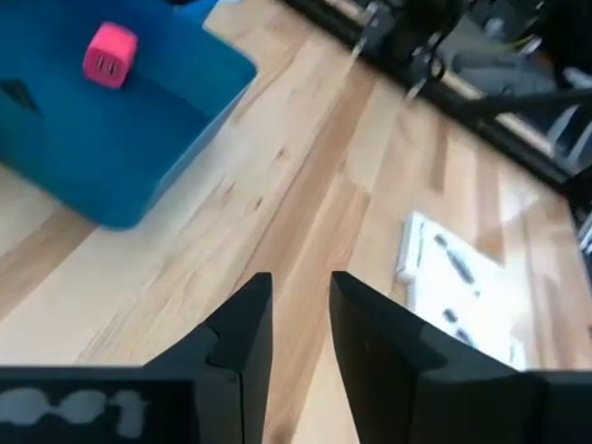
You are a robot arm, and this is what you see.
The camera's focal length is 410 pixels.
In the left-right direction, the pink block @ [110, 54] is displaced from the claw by 13.7 cm to the left.
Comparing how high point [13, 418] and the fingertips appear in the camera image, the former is lower.
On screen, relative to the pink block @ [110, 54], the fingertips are lower.
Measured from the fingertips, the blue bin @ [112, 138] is 26.4 cm away.
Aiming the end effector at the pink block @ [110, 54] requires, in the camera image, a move up.
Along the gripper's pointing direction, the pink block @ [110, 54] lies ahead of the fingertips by 25.7 cm.
